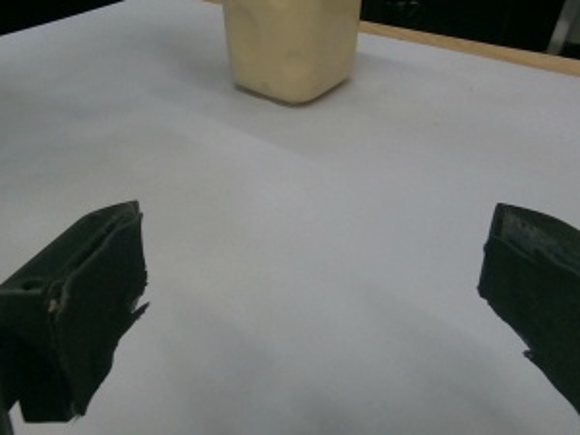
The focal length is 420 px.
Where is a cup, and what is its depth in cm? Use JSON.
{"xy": [292, 29], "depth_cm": 27.8}
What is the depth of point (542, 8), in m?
1.394
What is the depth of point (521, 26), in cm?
143.8
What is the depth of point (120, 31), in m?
0.489
